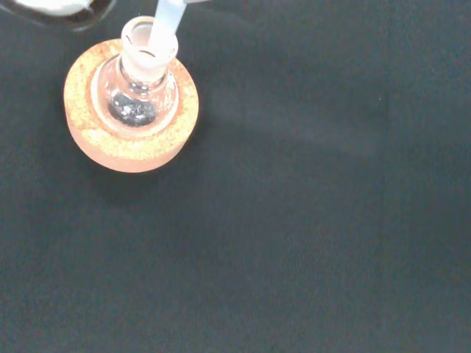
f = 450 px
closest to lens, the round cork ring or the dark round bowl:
round cork ring
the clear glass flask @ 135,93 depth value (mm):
250
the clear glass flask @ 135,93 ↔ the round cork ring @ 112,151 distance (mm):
38
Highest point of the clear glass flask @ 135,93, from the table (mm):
89
